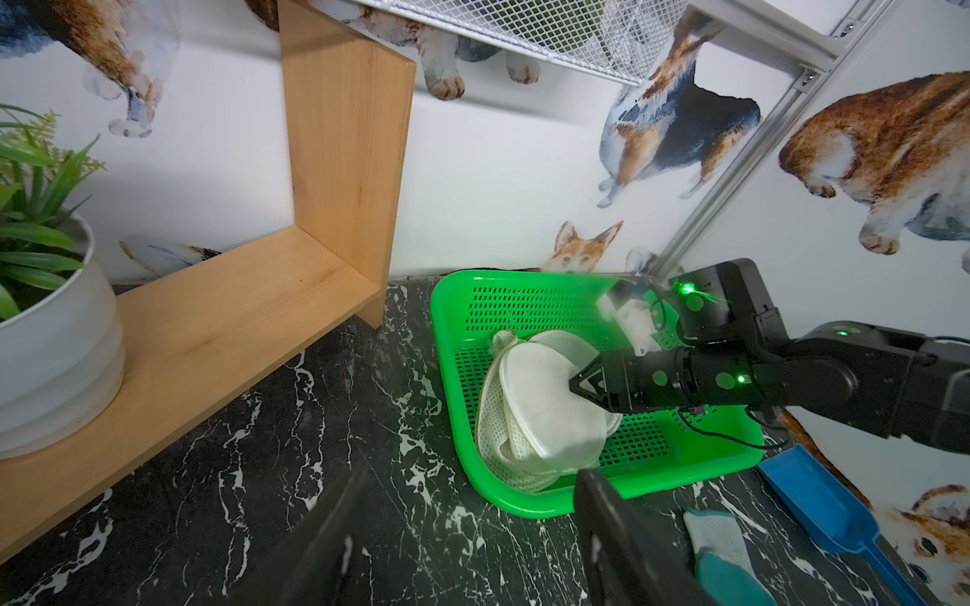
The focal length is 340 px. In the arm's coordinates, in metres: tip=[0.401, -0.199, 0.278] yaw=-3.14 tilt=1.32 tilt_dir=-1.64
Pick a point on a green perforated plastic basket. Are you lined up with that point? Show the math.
Green perforated plastic basket: pixel (655, 455)
Spot straight below the gripper: below the image
Gap right in the image ~ 0.322 m
Gap up in the image ~ 0.161 m
Image right, in the arm's axes = (cos(yaw), sin(yaw)) = (cos(-3.14), sin(-3.14)) = (-1.000, -0.002)
Image up, in the arm's axes = (-sin(yaw), cos(yaw)) = (0.002, -1.000)
Move = gap right * image right + gap up * image up = 0.322 * (-1.000, -0.002) + 0.161 * (0.002, -1.000) = (-0.322, -0.162) m
Target = tip + move = (0.401, -0.199) + (-0.322, -0.162) = (0.079, -0.361) m
Distance to move = sqrt((-0.322)**2 + (-0.162)**2) = 0.360 m
Lined up (within 0.02 m)? 0.360 >= 0.02, so no
